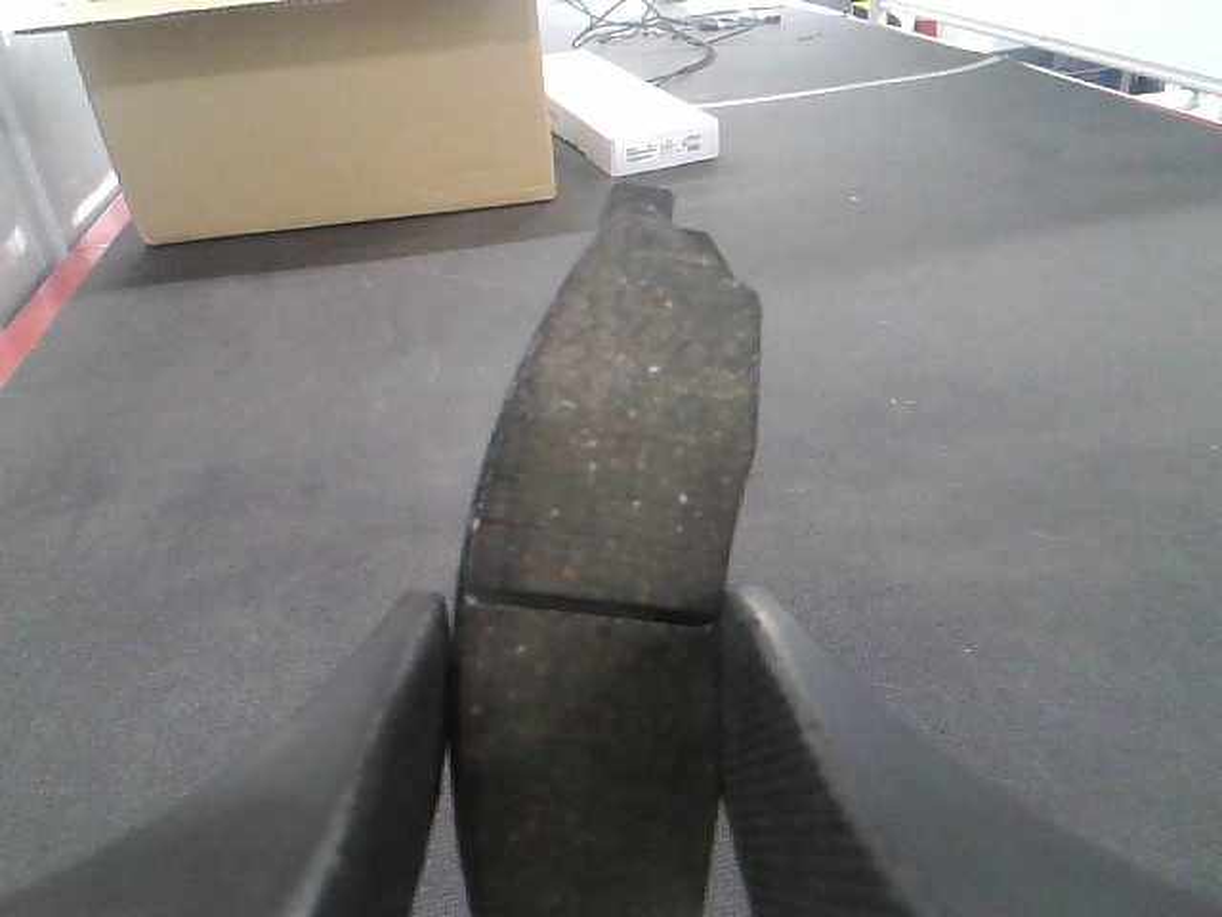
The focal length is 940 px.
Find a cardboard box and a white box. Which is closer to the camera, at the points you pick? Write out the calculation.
Cardboard box: at (325, 104), depth ≈ 94.4 cm
White box: at (631, 117), depth ≈ 112.9 cm
Depths: 94.4 < 112.9
Closer: cardboard box
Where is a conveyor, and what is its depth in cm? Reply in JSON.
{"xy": [993, 381], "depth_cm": 62.5}
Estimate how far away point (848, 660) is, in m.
0.421
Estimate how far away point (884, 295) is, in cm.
75.7
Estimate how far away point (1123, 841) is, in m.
0.343
